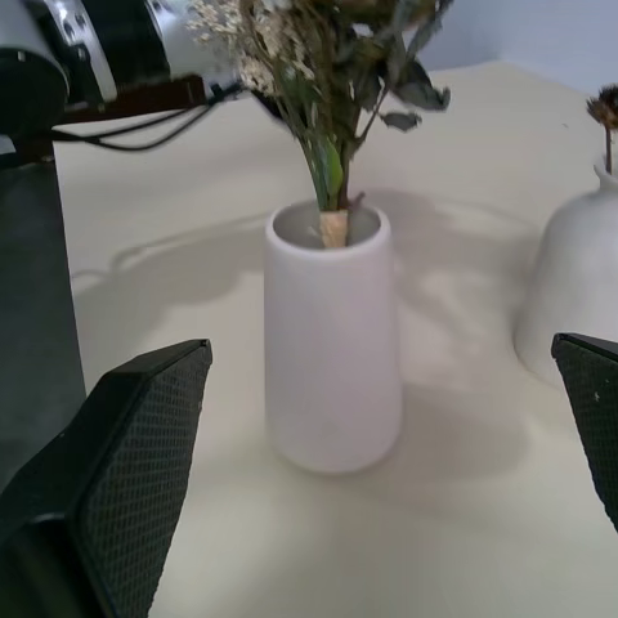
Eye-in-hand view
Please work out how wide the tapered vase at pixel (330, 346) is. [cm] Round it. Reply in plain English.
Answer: The width of the tapered vase at pixel (330, 346) is 7 cm.
